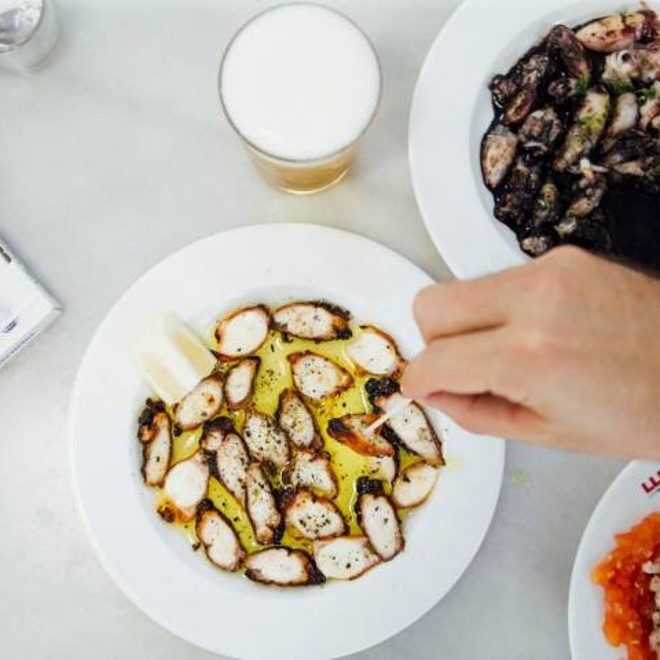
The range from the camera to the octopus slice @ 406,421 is 68.4 cm.
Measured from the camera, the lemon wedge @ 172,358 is 67.6 cm away.
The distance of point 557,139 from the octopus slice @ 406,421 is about 16.5 cm.
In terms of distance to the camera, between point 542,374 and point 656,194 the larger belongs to point 656,194.
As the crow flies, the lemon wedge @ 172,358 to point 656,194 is 26.1 cm.
